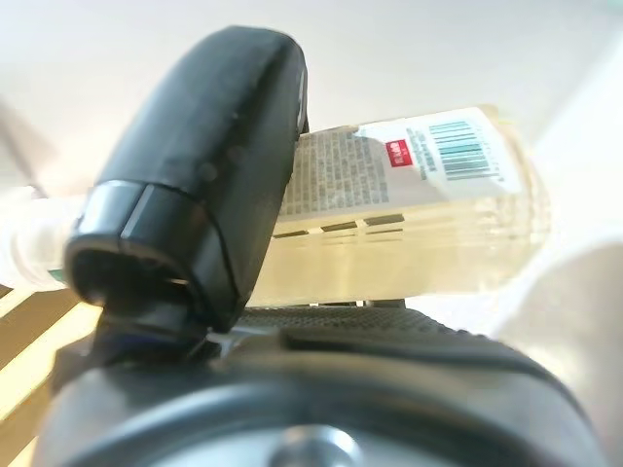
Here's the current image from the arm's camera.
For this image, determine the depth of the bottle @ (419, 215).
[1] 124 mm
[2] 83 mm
2
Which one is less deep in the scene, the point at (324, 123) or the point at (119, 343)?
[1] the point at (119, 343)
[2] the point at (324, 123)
1
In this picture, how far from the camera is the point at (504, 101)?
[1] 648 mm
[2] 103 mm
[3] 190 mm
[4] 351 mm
3
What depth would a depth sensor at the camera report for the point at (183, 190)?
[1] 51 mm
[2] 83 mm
1
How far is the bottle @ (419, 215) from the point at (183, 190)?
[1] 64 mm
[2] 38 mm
1
